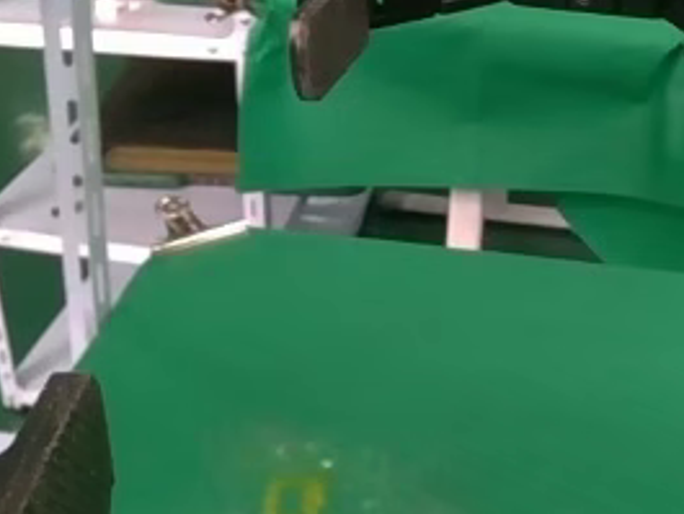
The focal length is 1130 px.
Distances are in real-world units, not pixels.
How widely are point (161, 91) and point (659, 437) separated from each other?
153.4 cm

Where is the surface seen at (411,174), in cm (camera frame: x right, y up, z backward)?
(8.4, 9.6, -134.4)

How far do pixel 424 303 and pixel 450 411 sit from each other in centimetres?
11.9

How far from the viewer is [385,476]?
59.9 centimetres

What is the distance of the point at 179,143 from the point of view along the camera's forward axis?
6.086 ft

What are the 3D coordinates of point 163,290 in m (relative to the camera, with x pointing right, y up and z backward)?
(-0.117, -0.023, -0.749)

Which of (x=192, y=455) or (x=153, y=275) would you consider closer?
(x=192, y=455)

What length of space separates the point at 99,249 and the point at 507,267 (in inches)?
11.20

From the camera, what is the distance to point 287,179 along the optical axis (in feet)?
4.409

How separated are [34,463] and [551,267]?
700 mm

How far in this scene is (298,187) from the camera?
1.347 metres

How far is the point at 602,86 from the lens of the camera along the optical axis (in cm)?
130.0

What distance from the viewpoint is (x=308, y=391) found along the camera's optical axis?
0.660 metres

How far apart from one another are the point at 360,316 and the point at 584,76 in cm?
67.4

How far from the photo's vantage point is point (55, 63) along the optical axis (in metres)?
0.650

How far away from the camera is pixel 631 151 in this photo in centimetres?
131.3

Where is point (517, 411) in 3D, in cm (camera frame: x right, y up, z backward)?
(10.3, -9.1, -65.1)

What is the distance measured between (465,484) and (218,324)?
204 millimetres

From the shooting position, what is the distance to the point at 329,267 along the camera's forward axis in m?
0.786
